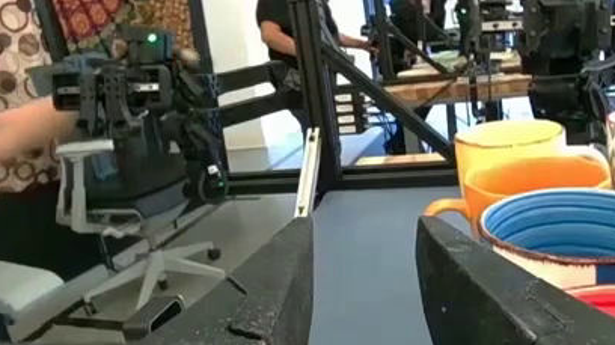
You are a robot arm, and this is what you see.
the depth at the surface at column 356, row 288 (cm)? 37.7 centimeters.
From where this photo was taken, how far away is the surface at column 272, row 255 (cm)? 8.4 centimeters.
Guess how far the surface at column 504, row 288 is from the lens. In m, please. 0.071 meters.
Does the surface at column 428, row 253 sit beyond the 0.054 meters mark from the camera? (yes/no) Yes.
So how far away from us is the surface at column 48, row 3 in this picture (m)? 0.883 meters.
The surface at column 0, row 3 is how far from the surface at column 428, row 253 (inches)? 47.5 inches.
